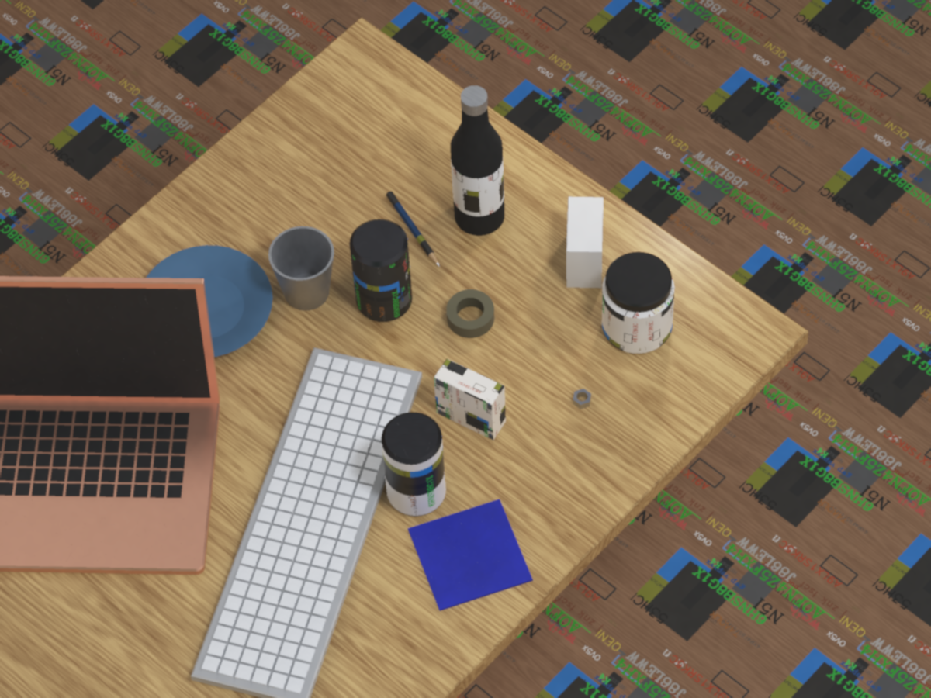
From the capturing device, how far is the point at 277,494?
3272 mm

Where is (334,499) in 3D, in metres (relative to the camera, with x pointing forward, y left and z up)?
(3.266, 0.145, -0.168)

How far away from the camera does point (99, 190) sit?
14.791 feet

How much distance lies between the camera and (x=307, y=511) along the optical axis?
3256 millimetres

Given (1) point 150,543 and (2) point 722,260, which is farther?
(2) point 722,260

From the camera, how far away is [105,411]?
334.0cm

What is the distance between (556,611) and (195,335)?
39.94 inches

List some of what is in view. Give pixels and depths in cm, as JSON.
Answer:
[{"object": "keyboard", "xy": [306, 530], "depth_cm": 324.6}, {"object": "jar", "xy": [638, 302], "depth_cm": 329.2}]

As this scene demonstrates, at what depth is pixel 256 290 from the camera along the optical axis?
342.3 cm

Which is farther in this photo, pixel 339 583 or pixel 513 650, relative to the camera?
pixel 513 650

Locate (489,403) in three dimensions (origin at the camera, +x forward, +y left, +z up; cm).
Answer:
(325.3, -2.6, -6.1)

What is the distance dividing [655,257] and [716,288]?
12.6 centimetres

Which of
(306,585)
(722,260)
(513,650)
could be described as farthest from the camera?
(722,260)

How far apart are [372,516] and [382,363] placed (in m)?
0.200

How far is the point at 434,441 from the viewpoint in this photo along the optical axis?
10.422 feet

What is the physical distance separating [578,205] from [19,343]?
65.8 centimetres

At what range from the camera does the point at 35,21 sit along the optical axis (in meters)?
4.692

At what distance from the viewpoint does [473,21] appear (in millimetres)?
4664
